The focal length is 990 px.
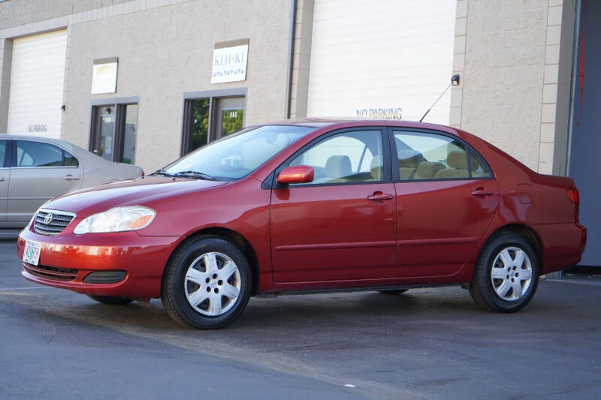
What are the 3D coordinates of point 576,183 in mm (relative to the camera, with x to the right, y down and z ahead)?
(3637, -218, 13023)

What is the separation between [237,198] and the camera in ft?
23.1

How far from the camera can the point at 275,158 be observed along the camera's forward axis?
24.1 ft

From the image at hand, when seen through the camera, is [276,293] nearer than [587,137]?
Yes

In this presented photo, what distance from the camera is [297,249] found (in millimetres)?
7277

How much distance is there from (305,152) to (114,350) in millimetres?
2314

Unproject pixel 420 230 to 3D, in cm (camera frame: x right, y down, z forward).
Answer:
(96, 24, 788)

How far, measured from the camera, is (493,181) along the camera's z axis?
8.40 meters

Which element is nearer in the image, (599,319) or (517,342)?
(517,342)

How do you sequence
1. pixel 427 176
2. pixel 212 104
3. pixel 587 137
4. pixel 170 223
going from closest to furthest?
pixel 170 223
pixel 427 176
pixel 587 137
pixel 212 104

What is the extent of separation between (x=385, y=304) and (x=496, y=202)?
1.42 m

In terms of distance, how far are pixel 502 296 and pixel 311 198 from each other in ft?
7.06

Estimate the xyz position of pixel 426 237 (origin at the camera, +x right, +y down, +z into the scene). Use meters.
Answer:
(1.01, 0.30, 7.93)

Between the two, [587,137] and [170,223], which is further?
[587,137]

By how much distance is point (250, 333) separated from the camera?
6.95 metres

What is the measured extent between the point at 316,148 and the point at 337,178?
283 mm

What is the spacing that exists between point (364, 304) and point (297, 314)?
100 centimetres

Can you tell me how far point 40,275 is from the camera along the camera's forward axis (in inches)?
279

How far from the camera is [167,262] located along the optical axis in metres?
6.80

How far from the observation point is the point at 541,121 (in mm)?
12516

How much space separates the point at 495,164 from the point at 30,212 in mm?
7287

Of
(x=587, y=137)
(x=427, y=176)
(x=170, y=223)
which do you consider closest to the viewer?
(x=170, y=223)

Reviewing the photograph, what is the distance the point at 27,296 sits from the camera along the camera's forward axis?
818 cm
